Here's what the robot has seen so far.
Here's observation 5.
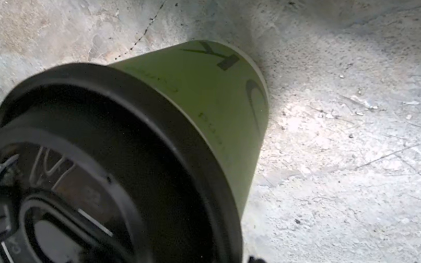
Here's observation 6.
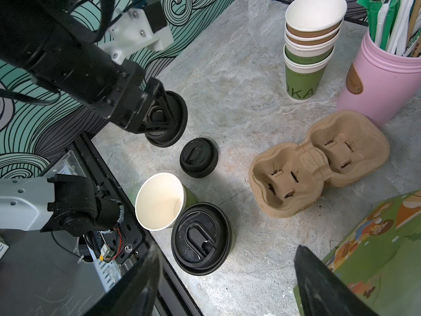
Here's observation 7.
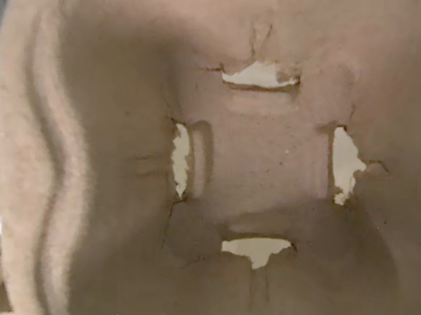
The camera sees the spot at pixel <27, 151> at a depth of 8.7 centimetres.
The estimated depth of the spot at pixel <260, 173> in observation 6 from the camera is 31.3 centimetres.
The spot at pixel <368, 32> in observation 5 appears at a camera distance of 16.1 centimetres.
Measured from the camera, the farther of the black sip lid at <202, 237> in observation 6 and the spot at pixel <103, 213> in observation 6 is the spot at pixel <103, 213> in observation 6.
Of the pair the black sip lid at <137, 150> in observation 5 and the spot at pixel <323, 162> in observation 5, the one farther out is the spot at pixel <323, 162> in observation 5.
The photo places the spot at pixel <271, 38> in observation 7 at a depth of 11.0 centimetres.
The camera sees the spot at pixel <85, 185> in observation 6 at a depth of 34.0 centimetres.
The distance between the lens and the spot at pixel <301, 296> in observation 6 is 8.4 centimetres.
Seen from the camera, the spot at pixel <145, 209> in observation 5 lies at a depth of 7.7 centimetres.
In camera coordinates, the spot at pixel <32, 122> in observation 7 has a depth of 8.7 centimetres.
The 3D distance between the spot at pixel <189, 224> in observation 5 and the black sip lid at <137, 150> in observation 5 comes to 2.0 centimetres.
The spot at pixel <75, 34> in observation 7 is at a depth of 9.1 centimetres.
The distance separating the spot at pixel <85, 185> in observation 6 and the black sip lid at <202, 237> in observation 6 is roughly 24.0 centimetres.
